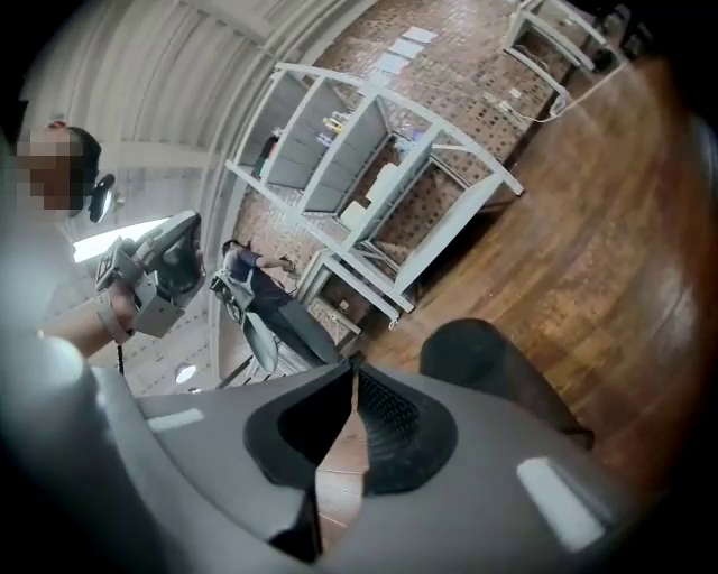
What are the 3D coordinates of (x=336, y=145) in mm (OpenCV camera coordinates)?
(-133, -791, 803)

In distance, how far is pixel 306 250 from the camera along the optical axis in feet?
5.814

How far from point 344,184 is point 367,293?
36.55 inches

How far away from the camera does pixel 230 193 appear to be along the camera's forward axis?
6.089ft

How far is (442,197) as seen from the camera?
3.939 ft

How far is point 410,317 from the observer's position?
953 mm

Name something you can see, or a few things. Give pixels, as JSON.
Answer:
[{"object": "black wastebasket", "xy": [494, 364]}]

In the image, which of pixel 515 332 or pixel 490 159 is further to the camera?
pixel 490 159

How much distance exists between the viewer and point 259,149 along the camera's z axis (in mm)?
1123

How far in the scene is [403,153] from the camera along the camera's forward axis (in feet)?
3.162

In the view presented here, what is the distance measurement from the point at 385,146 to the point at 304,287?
4.448 feet

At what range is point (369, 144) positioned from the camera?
1073 millimetres

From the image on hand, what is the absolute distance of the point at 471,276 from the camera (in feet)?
2.140

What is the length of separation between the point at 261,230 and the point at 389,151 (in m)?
1.666

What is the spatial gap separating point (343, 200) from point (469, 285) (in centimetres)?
126.4

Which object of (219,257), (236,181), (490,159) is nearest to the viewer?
(490,159)

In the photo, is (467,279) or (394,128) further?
(394,128)

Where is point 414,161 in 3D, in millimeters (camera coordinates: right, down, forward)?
(287, -639, 753)
